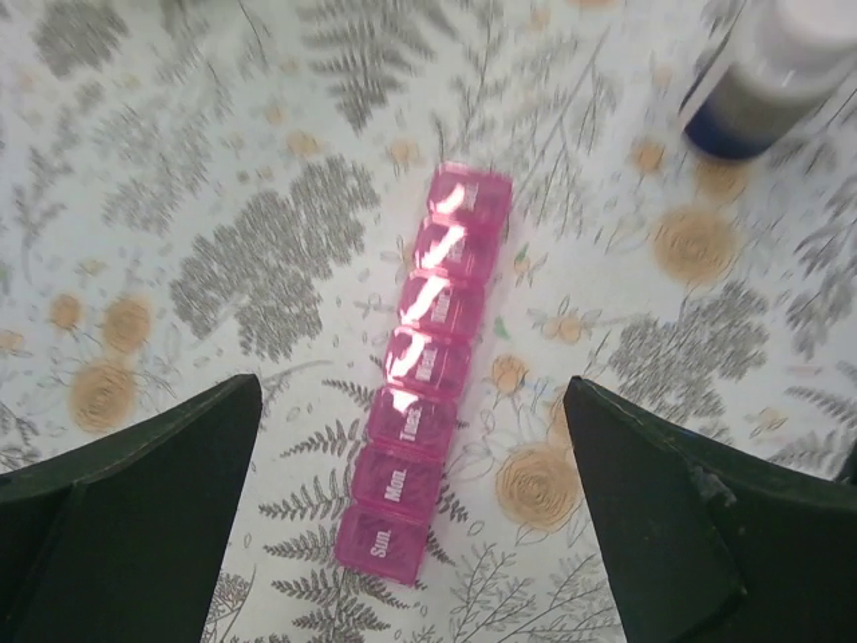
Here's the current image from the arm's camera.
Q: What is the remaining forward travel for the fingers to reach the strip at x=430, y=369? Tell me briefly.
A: That'd be 0.062 m.
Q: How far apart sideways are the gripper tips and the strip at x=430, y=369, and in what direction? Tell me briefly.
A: Probably 0.007 m to the right.
